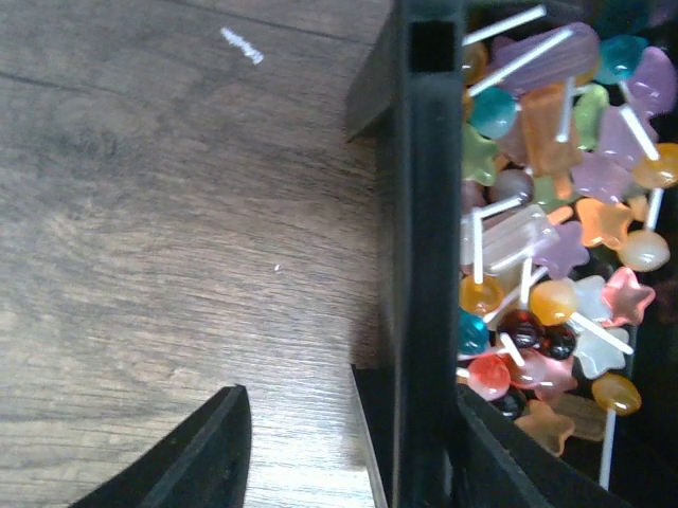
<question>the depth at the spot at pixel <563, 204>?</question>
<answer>The spot at pixel <563, 204> appears at a camera distance of 0.133 m.</answer>
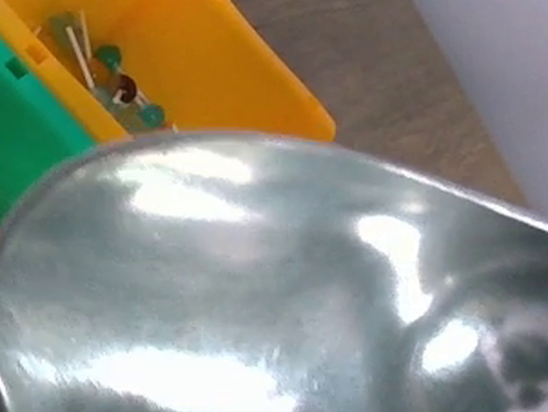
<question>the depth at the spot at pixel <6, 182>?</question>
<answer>The spot at pixel <6, 182> appears at a camera distance of 0.272 m.</answer>
